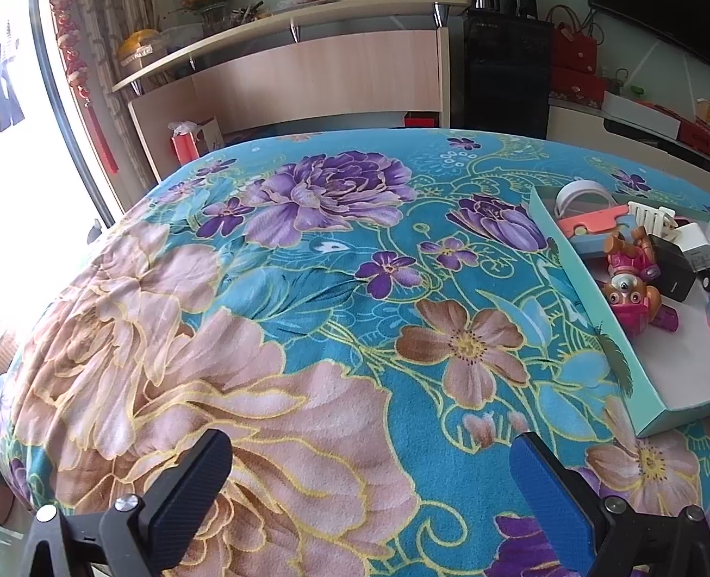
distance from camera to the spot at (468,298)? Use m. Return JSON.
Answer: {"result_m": 0.211}
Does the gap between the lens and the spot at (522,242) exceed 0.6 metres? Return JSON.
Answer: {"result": false}
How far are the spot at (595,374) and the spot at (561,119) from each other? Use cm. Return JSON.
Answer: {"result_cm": 137.5}
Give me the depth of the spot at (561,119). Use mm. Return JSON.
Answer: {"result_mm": 1056}
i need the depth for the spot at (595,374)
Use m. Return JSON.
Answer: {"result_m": 0.154}
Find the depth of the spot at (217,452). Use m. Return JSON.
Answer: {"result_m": 0.093}
